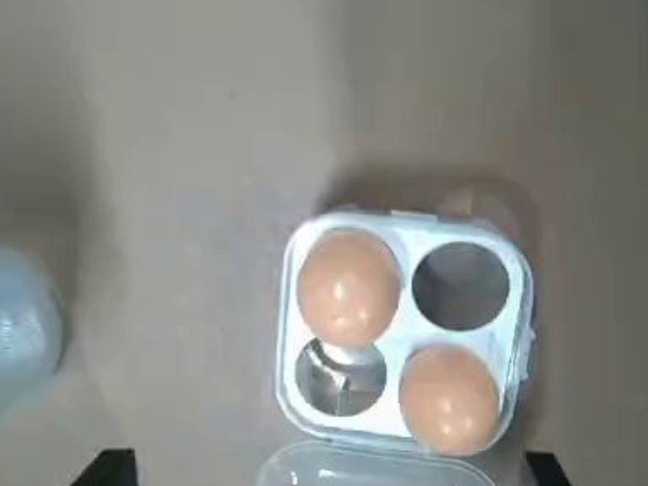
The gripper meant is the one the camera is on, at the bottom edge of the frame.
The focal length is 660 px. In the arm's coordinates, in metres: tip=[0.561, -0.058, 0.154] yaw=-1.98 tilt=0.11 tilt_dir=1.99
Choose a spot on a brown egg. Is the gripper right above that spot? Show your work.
Brown egg: pixel (348, 279)
Where the gripper would land: (369, 331)
Error right in the image ~ -0.008 m
Error up in the image ~ 0.019 m
Image right, in the arm's axes = (cos(yaw), sin(yaw)) = (cos(-1.98), sin(-1.98)) = (-0.398, -0.917)
Image up, in the arm's axes = (-sin(yaw), cos(yaw)) = (0.917, -0.398)
Move = error right * image right + error up * image up = -0.008 * (-0.398, -0.917) + 0.019 * (0.917, -0.398) = (0.021, 0.000) m
New position = tip + move = (0.561, -0.058) + (0.021, 0.000) = (0.582, -0.058) m
Length of the move = sqrt(0.021**2 + 0.000**2) = 0.021 m
Lined up (within 0.02 m)? 0.021 >= 0.02, so no
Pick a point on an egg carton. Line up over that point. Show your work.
Egg carton: pixel (336, 414)
Where the gripper would land: (369, 331)
Error right in the image ~ -0.018 m
Error up in the image ~ -0.048 m
Image right, in the arm's axes = (cos(yaw), sin(yaw)) = (cos(-1.98), sin(-1.98)) = (-0.398, -0.917)
Image up, in the arm's axes = (-sin(yaw), cos(yaw)) = (0.917, -0.398)
Move = error right * image right + error up * image up = -0.018 * (-0.398, -0.917) + (-0.048) * (0.917, -0.398) = (-0.037, 0.036) m
New position = tip + move = (0.561, -0.058) + (-0.037, 0.036) = (0.524, -0.022) m
Length of the move = sqrt((-0.037)**2 + 0.036**2) = 0.052 m
Lined up already (within 0.02 m)? 0.052 >= 0.02, so no
